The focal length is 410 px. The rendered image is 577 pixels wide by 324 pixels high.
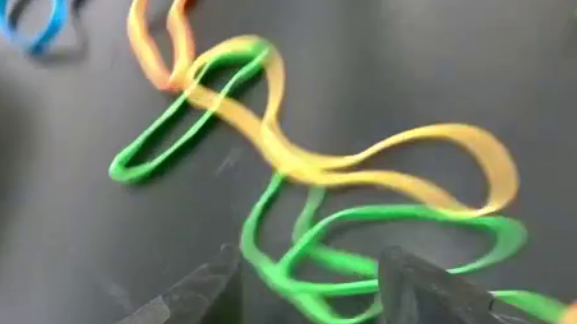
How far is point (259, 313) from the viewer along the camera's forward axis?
142mm

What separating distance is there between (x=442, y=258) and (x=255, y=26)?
0.129 metres

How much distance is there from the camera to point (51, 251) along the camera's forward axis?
0.520 ft

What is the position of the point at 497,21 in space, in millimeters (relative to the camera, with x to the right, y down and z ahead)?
(89, -60, 183)

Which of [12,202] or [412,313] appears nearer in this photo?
[412,313]

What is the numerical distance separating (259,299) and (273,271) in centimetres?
1.1

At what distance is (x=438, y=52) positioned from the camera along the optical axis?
179 mm

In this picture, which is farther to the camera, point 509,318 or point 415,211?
point 415,211

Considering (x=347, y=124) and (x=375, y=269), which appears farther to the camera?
(x=347, y=124)

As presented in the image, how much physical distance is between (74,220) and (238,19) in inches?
4.53

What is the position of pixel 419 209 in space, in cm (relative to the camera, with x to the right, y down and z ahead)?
(4.7, 1.8, 15.1)

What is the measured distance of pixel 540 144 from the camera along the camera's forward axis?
0.157 m

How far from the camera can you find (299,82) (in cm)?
17.9

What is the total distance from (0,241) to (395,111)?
0.556 feet

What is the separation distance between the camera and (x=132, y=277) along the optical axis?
0.496 ft

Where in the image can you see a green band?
(375,257)

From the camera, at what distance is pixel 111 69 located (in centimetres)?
19.3

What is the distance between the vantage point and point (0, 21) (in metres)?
0.207
